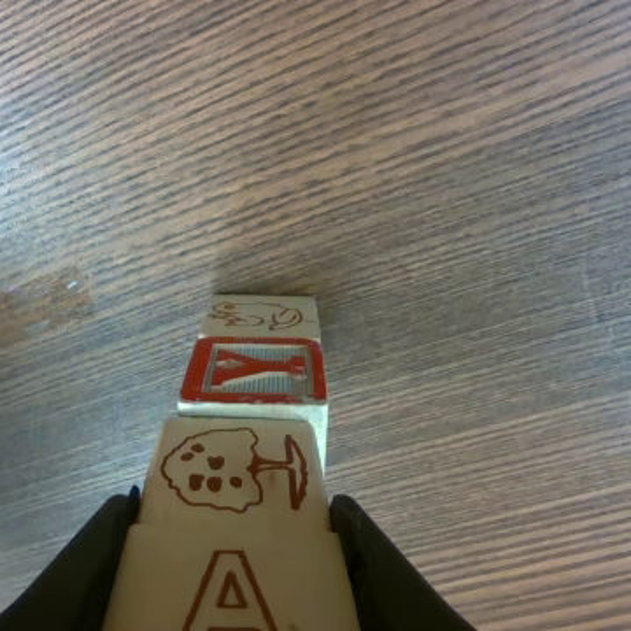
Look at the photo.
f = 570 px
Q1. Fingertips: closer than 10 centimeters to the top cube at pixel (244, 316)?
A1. Yes

